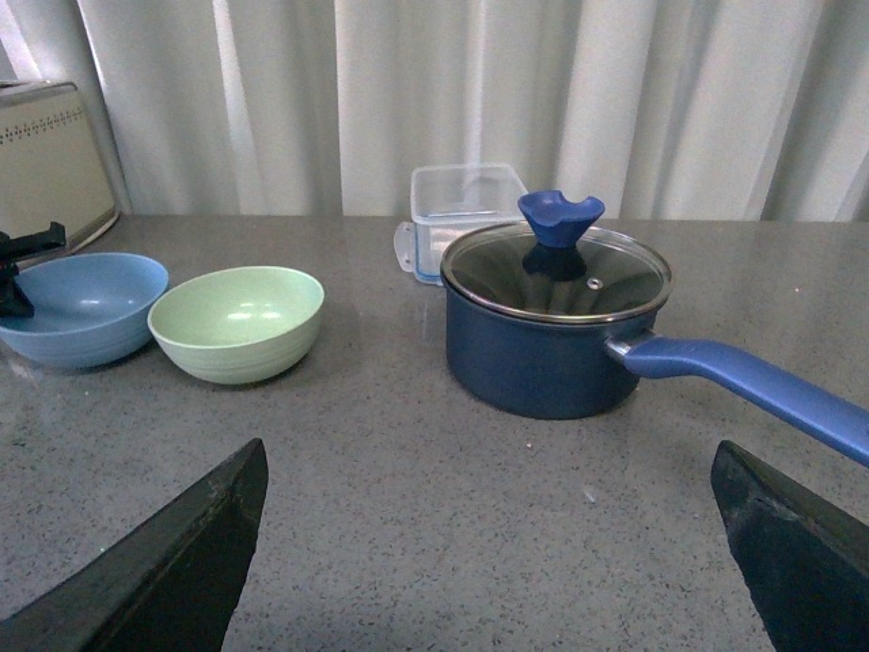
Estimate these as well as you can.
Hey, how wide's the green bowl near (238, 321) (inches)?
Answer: approx. 5.0 inches
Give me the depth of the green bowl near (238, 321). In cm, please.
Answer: approx. 48.8 centimeters
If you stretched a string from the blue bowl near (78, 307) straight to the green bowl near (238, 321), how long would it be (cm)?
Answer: approx. 15.6 centimeters
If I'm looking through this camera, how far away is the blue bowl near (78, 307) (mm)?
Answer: approx. 499 millimeters
